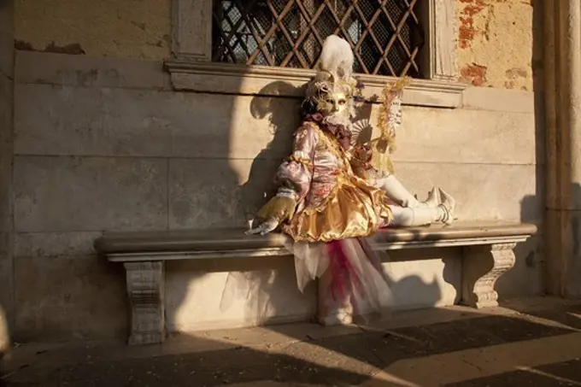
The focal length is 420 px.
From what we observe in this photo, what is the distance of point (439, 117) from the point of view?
388cm

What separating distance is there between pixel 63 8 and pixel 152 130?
1054mm

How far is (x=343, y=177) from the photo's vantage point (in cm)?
329

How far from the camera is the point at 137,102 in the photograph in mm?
3121

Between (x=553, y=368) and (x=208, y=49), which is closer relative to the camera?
(x=553, y=368)

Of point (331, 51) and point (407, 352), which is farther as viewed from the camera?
point (331, 51)

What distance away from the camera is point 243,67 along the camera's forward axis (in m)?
3.29

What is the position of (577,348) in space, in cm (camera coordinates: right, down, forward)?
(194, 105, 284)

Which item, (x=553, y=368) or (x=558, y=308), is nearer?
(x=553, y=368)

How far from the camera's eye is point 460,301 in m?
3.80

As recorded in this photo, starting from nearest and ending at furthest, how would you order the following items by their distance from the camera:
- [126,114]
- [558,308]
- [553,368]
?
[553,368] → [126,114] → [558,308]

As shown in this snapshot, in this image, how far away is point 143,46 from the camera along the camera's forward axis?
316 centimetres

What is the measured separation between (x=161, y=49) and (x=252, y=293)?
1989 millimetres

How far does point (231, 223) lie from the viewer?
10.9 feet

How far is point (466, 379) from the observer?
239 centimetres

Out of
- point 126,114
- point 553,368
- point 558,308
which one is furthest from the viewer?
point 558,308

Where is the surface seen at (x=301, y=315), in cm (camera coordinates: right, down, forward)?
(9, 97, 335)

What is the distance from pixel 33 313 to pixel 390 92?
3.13m

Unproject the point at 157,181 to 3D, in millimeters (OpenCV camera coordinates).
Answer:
(-999, -90, 3158)

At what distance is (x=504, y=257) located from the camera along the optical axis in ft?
11.5

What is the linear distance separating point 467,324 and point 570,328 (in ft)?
2.54

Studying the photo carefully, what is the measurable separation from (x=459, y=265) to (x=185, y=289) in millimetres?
2402

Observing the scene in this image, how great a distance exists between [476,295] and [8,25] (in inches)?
163
